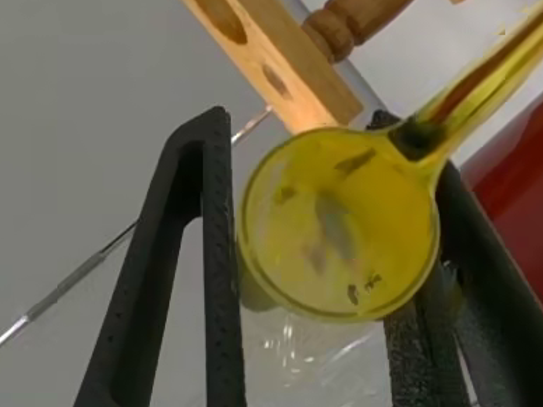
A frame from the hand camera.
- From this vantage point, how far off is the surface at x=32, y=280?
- About 41.4 cm
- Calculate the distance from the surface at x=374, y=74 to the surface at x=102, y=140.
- About 13.1 cm
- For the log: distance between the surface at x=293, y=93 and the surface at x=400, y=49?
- About 16.9 cm
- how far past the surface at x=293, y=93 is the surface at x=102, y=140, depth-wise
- About 19.6 cm
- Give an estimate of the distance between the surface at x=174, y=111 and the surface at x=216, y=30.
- About 19.4 cm
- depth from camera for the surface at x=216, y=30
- About 23.5 cm
